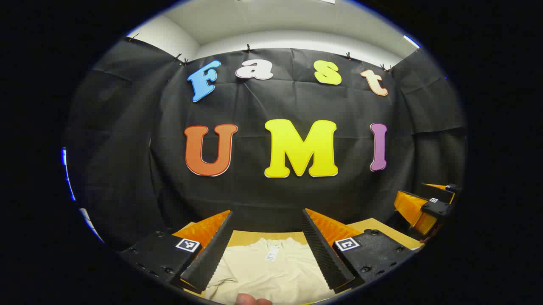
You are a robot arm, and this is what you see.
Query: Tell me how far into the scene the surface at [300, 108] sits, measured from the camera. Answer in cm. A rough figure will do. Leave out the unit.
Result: 63
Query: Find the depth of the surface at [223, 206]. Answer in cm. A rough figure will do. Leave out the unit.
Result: 61
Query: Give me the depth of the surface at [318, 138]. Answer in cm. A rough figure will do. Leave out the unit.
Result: 61
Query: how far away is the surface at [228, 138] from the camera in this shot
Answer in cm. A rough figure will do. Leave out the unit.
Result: 64
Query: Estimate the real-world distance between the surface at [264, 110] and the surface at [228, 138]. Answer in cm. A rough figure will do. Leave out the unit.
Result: 24
